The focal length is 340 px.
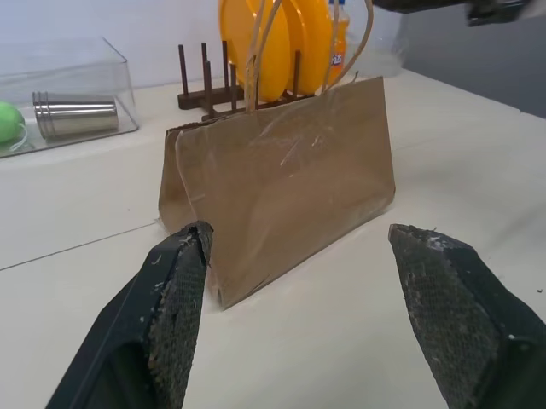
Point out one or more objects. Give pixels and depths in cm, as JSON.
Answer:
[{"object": "bag", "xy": [281, 187], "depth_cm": 25.9}]

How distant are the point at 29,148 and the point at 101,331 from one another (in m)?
0.48

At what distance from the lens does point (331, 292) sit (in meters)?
0.27

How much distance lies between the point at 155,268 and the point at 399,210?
0.33 meters

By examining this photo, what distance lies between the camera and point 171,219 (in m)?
0.27

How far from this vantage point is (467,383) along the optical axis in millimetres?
66

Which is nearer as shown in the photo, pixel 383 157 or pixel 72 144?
pixel 383 157

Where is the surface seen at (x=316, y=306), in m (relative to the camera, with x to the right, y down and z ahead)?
(0.034, 0.076, 0.261)

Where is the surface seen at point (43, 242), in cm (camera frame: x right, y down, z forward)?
(-21.2, 3.2, 30.9)

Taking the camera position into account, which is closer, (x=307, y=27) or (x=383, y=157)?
(x=383, y=157)

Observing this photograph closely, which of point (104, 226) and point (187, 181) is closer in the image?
point (187, 181)

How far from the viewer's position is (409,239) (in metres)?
0.09

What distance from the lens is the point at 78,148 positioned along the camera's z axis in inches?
17.62

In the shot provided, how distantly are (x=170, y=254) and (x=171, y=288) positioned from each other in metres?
0.01

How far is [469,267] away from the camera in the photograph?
7.1 cm

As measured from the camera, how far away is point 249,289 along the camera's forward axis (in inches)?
10.24

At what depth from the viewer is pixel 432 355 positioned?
3.13 inches

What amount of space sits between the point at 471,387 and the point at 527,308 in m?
0.02
